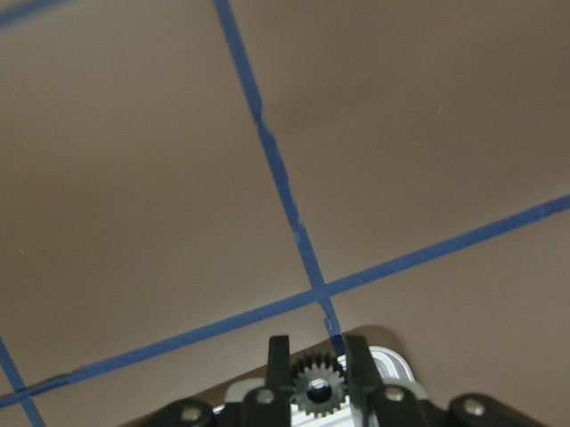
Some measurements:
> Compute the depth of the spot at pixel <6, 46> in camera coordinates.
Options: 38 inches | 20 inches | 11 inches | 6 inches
11 inches
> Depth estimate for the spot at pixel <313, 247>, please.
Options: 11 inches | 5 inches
11 inches
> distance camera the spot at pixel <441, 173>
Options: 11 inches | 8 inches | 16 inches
11 inches
